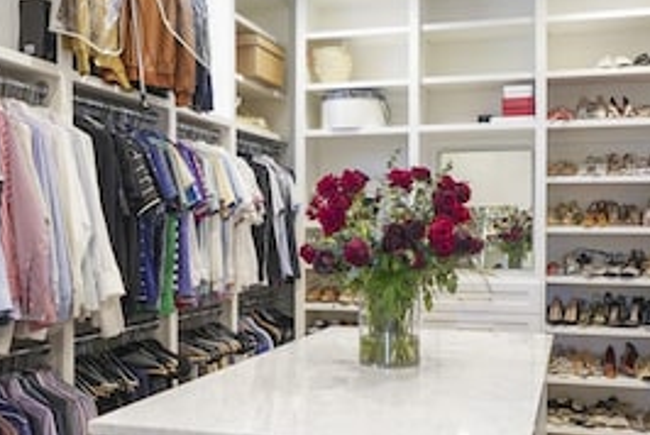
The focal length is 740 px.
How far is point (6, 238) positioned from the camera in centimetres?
223

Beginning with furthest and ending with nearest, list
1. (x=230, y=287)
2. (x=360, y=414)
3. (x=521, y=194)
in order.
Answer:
(x=521, y=194) > (x=230, y=287) > (x=360, y=414)

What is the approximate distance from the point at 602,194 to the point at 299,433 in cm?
317

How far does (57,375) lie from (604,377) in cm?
258

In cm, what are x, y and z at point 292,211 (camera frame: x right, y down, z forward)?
(-17, -3, 404)

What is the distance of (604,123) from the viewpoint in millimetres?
3676

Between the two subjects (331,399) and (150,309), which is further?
(150,309)

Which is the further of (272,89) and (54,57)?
(272,89)

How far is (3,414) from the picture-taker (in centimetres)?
227

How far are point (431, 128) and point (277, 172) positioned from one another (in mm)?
875

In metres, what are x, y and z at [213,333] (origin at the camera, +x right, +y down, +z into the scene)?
(-0.54, 0.58, 3.70)

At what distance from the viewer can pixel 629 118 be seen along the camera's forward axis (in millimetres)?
3662

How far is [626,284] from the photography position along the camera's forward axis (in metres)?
3.70

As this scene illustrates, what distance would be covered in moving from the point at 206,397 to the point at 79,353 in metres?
1.70

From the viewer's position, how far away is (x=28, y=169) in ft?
7.56

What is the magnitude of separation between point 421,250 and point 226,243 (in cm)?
179

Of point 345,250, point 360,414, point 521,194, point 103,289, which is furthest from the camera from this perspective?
point 521,194

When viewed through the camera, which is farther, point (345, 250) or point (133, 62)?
point (133, 62)

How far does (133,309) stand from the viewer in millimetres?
2895

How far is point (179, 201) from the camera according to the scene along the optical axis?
296 cm

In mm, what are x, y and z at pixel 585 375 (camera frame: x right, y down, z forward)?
(1351, 818, 3693)

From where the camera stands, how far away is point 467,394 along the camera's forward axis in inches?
60.3

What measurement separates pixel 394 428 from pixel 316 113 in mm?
3399
